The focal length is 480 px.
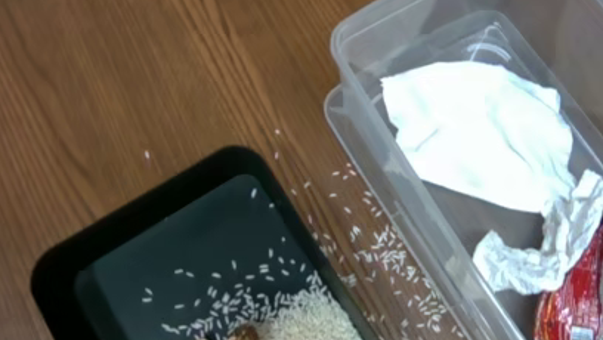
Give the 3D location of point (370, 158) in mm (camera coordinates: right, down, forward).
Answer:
(59, -9, 403)

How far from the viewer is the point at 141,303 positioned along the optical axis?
0.375 m

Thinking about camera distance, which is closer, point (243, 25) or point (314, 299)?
point (314, 299)

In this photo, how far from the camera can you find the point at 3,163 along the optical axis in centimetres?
42.3

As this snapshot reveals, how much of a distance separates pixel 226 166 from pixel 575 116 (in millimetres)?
304

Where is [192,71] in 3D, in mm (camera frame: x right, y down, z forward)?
(-94, -86, 442)

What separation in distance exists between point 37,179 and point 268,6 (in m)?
0.250

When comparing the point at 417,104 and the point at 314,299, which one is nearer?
the point at 314,299

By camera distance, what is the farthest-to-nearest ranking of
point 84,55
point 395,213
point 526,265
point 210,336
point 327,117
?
point 84,55 > point 327,117 > point 395,213 > point 210,336 > point 526,265

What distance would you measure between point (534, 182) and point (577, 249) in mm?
65

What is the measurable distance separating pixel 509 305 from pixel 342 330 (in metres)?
0.132

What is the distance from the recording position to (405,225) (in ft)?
1.259

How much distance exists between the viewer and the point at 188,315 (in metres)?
0.369

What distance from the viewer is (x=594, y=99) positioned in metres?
0.387

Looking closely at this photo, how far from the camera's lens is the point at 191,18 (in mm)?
460

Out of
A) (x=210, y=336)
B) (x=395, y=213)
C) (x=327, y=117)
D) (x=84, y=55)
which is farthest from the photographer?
(x=84, y=55)

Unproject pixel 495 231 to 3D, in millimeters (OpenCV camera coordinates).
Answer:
(159, 50, 377)

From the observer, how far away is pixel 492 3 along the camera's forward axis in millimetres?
407

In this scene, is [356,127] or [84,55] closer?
[356,127]

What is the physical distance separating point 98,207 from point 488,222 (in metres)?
0.319

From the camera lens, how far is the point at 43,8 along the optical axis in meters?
0.471

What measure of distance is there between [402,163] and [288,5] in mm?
225

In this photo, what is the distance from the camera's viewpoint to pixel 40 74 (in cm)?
44.9
